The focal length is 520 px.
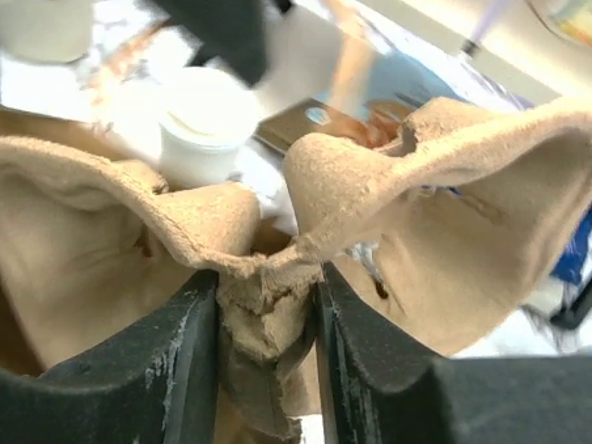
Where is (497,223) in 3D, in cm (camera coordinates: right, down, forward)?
(6.5, 0.0, 16.7)

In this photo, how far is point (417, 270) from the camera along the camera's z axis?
17.6 centimetres

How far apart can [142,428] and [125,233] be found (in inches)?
4.06

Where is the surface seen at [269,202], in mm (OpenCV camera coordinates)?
(-29, -21, 543)

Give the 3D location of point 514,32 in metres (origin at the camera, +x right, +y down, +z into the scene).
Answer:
(0.184, -0.160, 0.427)

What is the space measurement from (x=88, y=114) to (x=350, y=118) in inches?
11.38

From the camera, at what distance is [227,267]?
0.397ft

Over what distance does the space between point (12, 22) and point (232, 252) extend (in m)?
0.52

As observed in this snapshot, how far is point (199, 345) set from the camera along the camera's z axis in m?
0.10

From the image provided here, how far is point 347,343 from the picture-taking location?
0.09 meters

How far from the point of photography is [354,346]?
0.09 meters

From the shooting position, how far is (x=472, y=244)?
0.565ft

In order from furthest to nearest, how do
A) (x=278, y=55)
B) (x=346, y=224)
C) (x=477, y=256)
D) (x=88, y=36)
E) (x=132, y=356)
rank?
(x=278, y=55), (x=88, y=36), (x=477, y=256), (x=346, y=224), (x=132, y=356)

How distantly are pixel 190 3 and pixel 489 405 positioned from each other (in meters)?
0.18

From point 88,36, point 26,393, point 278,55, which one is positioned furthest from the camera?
point 278,55

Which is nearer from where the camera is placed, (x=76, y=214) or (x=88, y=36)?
(x=76, y=214)

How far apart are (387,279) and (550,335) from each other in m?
0.46

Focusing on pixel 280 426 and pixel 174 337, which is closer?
pixel 174 337

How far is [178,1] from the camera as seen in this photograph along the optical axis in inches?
7.12

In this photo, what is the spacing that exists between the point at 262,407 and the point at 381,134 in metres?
0.47

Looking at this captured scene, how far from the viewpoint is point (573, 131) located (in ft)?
0.40

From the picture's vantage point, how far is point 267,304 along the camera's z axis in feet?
0.41

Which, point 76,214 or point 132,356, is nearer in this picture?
point 132,356
